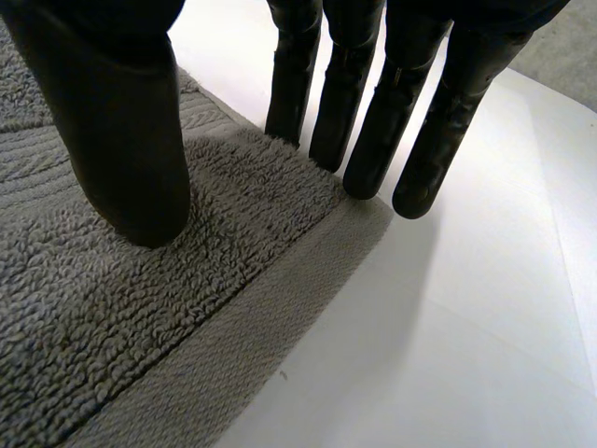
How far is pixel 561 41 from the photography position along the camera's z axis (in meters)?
0.50

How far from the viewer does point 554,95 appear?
495mm

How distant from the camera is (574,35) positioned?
1.596 feet

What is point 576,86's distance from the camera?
20.19 inches

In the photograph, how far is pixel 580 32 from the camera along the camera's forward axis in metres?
0.48

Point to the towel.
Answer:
[140,309]
